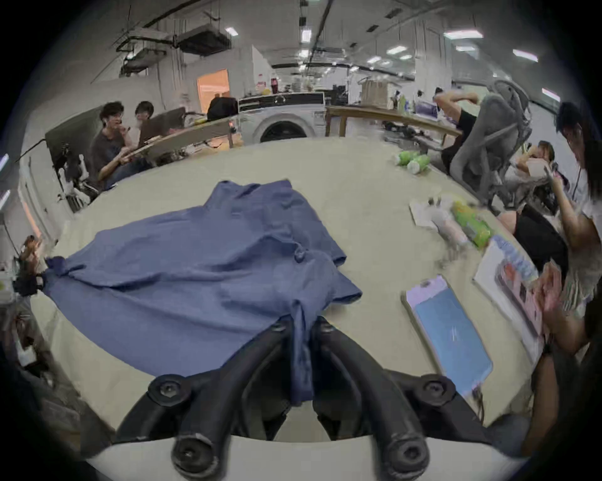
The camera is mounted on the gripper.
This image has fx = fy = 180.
camera distance the surface at 275,137 minus the surface at 375,348 (millimetres) = 1000
Euclidean distance the surface at 342,369 to the surface at 375,348 (millimetres) = 110
lens-to-surface at 347,231 distance (millimetres) = 270
